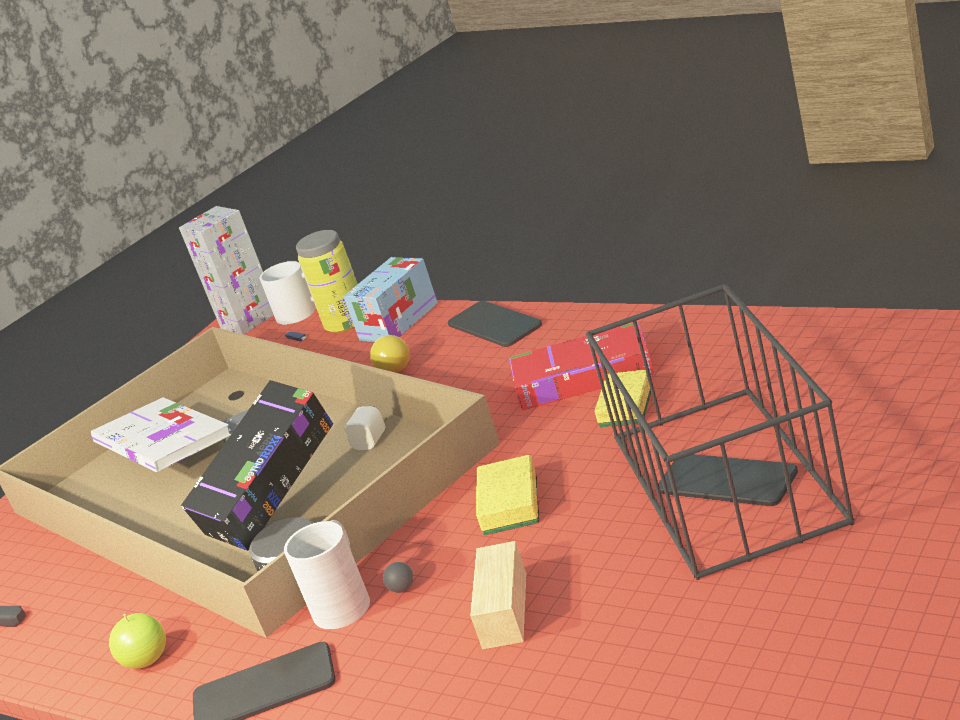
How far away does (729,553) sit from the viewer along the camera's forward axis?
150.1 centimetres

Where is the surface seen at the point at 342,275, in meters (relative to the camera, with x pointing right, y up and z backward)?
(-0.211, 0.130, -2.190)

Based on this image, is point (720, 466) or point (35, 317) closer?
point (720, 466)

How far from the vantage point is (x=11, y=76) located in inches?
170.86

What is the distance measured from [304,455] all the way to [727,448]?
518mm

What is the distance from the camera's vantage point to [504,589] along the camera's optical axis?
4.844 feet

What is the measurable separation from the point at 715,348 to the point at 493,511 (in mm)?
422

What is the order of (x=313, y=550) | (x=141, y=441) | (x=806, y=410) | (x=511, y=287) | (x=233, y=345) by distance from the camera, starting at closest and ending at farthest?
1. (x=806, y=410)
2. (x=313, y=550)
3. (x=141, y=441)
4. (x=233, y=345)
5. (x=511, y=287)

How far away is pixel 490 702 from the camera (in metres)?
1.404

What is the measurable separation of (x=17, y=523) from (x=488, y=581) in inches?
32.27

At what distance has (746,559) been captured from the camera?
1476mm

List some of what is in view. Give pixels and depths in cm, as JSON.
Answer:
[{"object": "box", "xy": [391, 299], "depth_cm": 214.0}, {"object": "phone", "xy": [495, 323], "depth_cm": 209.4}]

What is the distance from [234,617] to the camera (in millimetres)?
1633

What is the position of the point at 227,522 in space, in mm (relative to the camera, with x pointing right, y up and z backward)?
(-297, -191, -1674)

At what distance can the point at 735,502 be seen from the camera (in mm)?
1444

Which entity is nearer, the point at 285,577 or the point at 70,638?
the point at 285,577

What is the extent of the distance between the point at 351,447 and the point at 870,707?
2.787ft

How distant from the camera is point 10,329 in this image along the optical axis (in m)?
4.380
